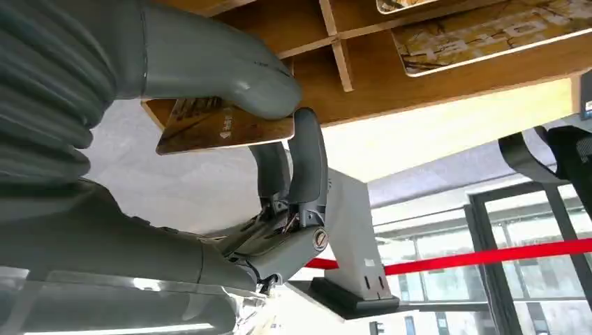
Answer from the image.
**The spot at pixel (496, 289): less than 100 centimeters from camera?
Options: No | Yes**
No

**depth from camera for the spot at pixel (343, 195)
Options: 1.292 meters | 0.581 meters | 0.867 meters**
1.292 meters

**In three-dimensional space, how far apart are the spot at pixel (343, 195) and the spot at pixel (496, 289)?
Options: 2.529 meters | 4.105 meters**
2.529 meters

